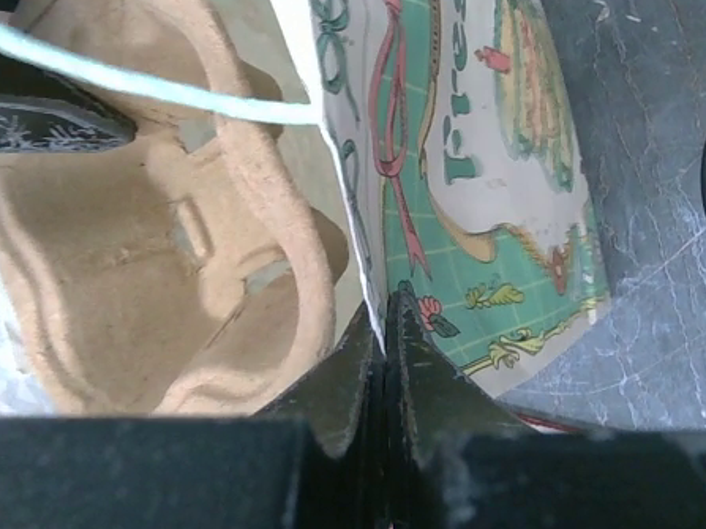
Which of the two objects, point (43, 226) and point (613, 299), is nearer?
point (43, 226)

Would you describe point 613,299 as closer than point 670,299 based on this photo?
No

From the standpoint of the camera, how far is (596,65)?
12.60 inches

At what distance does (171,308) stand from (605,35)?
26.1cm

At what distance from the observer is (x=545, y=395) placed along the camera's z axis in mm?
394

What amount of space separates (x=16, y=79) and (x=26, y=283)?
0.062m

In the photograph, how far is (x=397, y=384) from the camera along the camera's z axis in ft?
0.310

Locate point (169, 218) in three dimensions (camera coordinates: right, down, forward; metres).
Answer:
(-0.055, -0.014, 0.190)

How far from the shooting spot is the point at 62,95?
14.3 cm

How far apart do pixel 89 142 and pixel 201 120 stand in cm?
3.1

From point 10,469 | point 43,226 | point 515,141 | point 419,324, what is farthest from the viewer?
point 515,141

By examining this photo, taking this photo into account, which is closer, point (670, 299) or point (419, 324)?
point (419, 324)

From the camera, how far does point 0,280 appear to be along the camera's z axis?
0.176 metres

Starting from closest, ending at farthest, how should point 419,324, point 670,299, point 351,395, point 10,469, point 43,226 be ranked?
point 10,469
point 351,395
point 419,324
point 43,226
point 670,299

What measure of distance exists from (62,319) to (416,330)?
10.3cm

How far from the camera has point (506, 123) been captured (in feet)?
0.745

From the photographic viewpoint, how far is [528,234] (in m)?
0.230

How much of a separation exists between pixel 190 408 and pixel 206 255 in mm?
47

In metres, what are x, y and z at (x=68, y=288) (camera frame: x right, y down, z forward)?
(-0.077, 0.006, 0.174)

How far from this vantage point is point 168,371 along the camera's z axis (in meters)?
0.187

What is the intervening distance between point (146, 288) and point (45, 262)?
0.028 meters

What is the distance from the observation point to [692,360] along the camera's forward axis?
1.017ft

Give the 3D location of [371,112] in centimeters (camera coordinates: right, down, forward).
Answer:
(0.4, -3.5, 14.0)
